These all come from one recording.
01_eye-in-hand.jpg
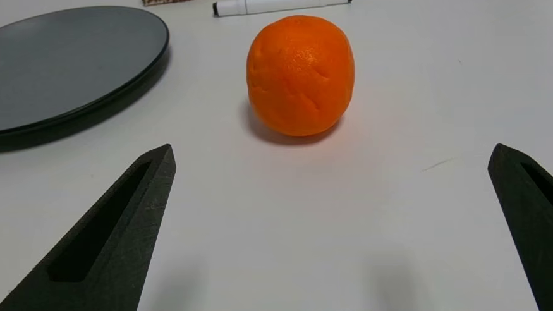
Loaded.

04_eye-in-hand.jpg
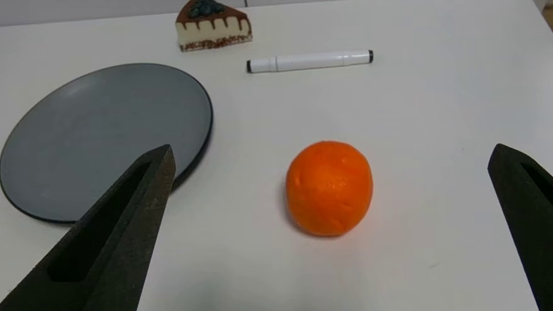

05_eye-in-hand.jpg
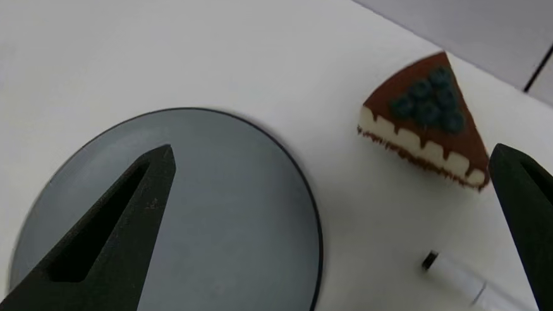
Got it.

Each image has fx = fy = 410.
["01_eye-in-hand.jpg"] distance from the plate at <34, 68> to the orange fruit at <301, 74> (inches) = 11
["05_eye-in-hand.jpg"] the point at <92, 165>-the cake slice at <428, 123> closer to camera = cake slice at <428, 123>
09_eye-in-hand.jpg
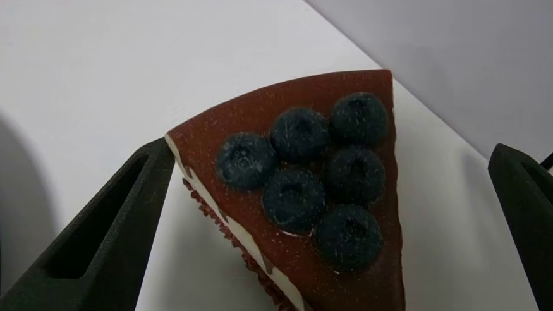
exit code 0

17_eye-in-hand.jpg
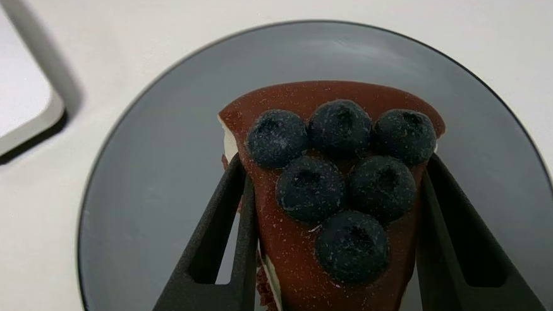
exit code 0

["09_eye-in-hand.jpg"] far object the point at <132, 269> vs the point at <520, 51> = point at <520, 51>
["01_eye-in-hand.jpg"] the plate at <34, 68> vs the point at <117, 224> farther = plate at <34, 68>
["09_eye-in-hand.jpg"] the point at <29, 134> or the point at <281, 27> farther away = point at <281, 27>
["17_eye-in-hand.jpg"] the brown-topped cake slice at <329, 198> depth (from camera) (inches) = 4
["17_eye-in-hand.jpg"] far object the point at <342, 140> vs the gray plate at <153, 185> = gray plate at <153, 185>
